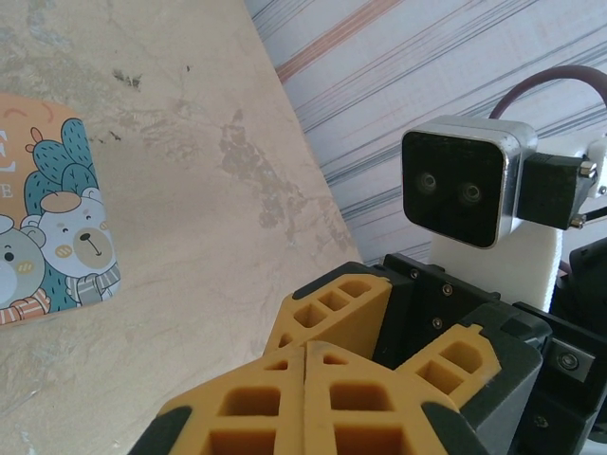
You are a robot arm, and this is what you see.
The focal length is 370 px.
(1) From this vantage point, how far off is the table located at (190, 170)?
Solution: 408 millimetres
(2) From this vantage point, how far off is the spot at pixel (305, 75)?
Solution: 697 millimetres
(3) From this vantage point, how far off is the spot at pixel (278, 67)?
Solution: 714 millimetres
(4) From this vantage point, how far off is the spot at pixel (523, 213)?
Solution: 128 millimetres
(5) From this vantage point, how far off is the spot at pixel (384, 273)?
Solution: 159 millimetres
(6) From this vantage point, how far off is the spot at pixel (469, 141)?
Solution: 122 millimetres
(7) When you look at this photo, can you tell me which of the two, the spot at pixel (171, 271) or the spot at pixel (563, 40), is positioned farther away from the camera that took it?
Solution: The spot at pixel (563, 40)
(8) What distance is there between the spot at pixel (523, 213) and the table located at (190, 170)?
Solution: 348 millimetres
